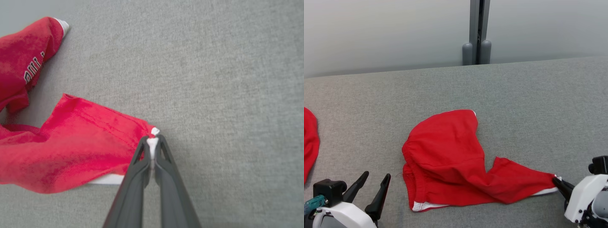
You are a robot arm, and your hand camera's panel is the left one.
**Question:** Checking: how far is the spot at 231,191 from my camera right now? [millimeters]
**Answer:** 87 mm.

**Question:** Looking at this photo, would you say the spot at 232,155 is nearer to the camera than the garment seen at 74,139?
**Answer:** Yes.

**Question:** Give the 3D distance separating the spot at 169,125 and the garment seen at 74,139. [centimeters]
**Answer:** 8.8 cm.

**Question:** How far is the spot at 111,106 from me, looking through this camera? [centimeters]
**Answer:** 14.3 cm.

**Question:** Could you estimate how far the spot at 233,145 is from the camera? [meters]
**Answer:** 0.095 m.

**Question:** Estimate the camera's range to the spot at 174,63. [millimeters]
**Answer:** 134 mm.

